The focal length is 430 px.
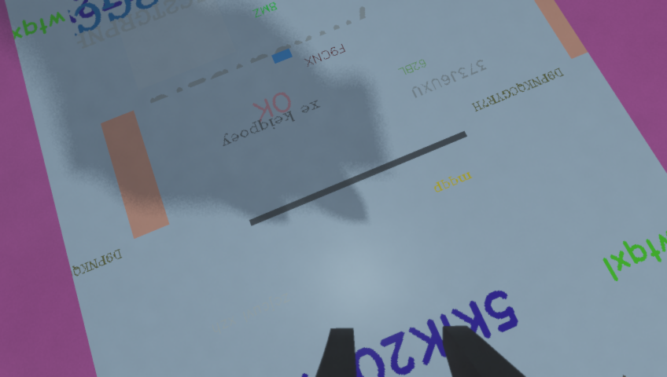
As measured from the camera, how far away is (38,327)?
0.504 feet

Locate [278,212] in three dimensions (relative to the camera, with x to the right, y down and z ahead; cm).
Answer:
(-2.0, 0.9, 15.9)

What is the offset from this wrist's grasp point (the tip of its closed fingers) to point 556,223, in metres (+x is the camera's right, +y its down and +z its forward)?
(0.062, -0.024, 0.045)

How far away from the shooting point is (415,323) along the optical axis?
0.15 m

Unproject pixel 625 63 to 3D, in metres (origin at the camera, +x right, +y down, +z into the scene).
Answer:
(0.111, -0.048, 0.165)

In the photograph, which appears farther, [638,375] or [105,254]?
[105,254]

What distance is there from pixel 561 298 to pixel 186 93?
157mm

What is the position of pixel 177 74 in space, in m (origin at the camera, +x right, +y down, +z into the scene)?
(-0.063, -0.046, 0.175)

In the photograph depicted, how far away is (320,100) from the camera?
169mm

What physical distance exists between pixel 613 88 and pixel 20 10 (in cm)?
24.5

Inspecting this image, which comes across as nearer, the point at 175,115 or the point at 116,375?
the point at 116,375

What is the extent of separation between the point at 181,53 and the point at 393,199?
4.13 inches

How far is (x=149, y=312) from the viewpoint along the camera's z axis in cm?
15.2

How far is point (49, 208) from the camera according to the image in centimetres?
16.5

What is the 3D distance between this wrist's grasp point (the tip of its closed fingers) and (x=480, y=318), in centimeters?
5.1

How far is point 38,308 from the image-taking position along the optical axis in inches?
6.12

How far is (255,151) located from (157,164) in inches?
1.49

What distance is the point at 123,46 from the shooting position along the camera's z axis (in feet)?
0.59

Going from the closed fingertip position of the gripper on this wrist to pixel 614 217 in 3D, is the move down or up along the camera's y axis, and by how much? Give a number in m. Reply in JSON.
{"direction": "up", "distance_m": 0.026}

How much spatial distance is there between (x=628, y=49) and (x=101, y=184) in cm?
20.8

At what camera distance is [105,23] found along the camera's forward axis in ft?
0.60

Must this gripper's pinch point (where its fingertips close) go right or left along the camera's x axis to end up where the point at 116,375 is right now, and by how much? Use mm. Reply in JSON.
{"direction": "left", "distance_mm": 90}

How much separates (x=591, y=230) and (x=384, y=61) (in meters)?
0.10

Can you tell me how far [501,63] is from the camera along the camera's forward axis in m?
0.17

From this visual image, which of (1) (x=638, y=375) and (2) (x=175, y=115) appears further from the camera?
(2) (x=175, y=115)
